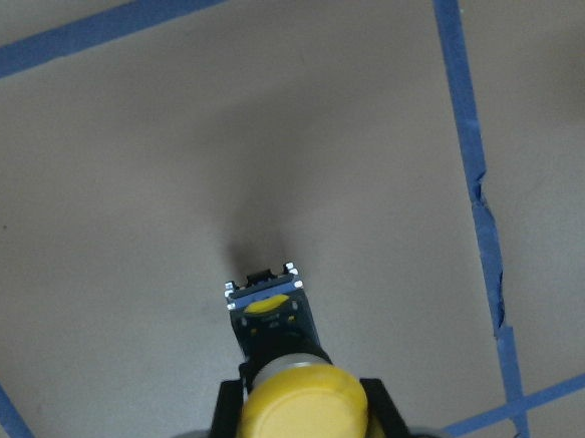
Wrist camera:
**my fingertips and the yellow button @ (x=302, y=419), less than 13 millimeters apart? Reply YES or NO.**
NO

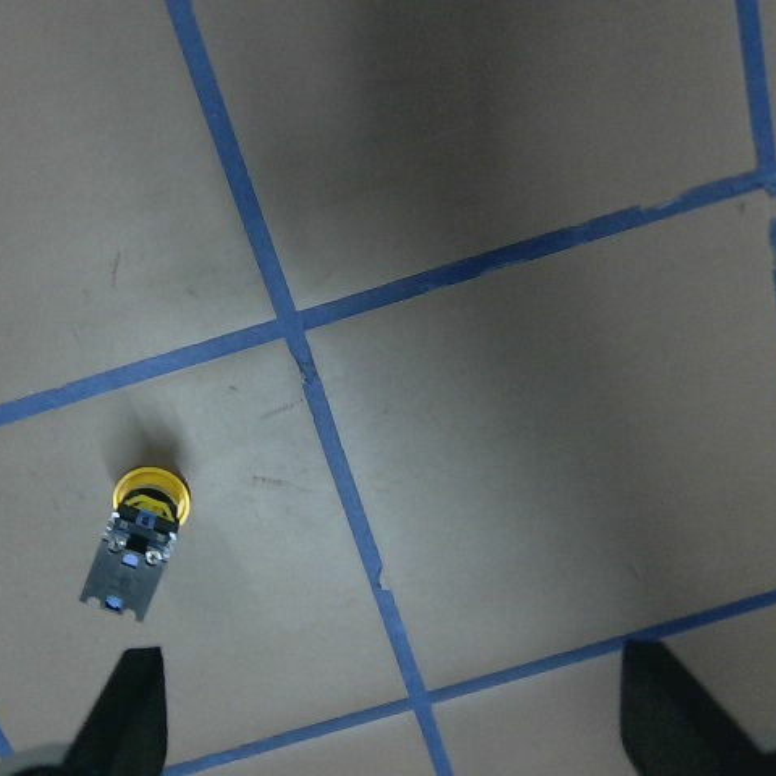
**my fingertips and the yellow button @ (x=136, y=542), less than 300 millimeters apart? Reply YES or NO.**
YES

